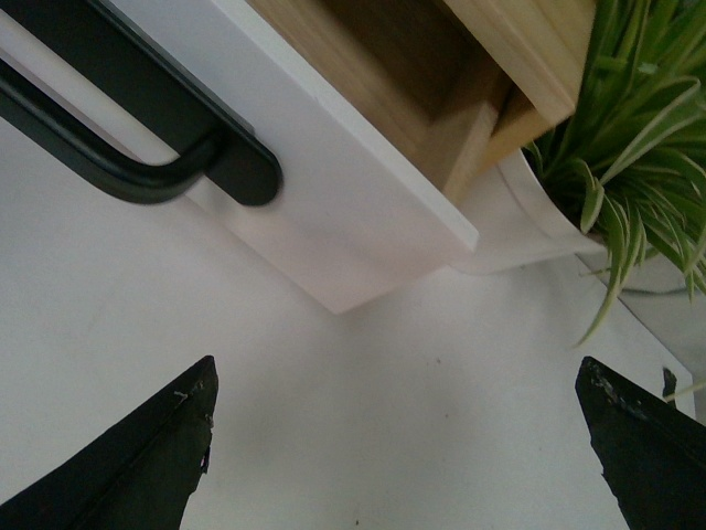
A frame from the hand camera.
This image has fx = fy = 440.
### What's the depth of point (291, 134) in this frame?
125 millimeters

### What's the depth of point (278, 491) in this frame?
267 millimeters

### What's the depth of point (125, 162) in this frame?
113 millimeters

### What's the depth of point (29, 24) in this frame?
124 millimeters

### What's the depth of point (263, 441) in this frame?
271 millimeters

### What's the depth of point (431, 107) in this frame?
262 millimeters

